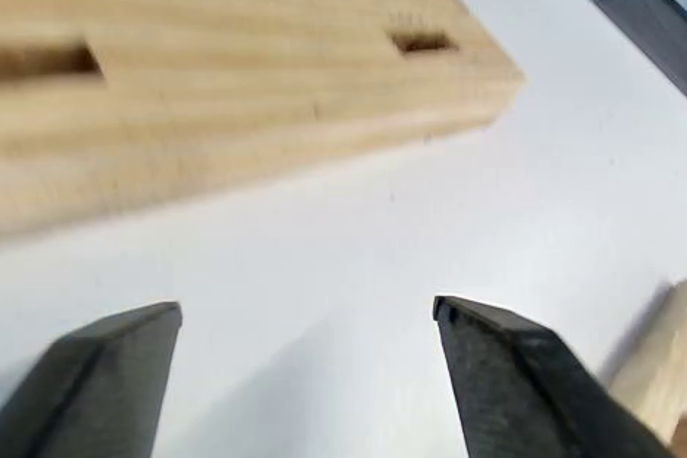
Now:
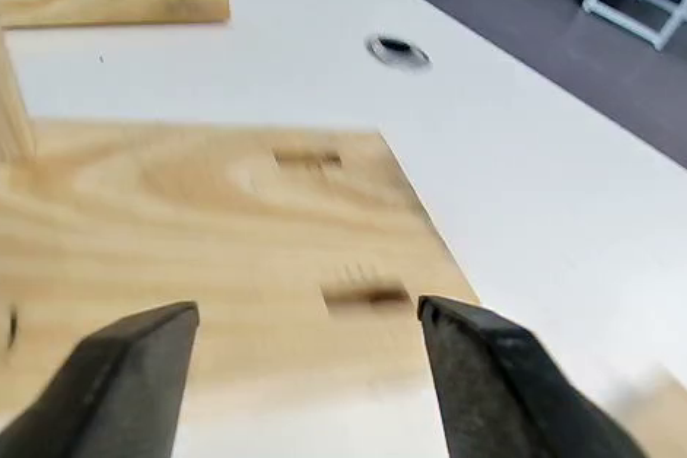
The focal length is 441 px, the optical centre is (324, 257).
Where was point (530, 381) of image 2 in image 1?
on the gripper
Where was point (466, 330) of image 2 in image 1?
on the gripper
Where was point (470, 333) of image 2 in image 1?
on the gripper
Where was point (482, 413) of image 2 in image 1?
on the gripper
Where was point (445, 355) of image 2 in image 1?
on the gripper
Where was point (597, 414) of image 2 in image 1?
on the gripper
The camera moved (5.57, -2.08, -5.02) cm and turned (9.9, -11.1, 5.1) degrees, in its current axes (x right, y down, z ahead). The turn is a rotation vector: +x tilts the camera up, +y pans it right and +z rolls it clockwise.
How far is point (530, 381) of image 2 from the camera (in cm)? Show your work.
Match in image 1: it moves with the camera, so can't triangulate
Estimated depth ~ 6.3 cm
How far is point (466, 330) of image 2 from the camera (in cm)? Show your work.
Match in image 1: it moves with the camera, so can't triangulate
Estimated depth ~ 7.8 cm
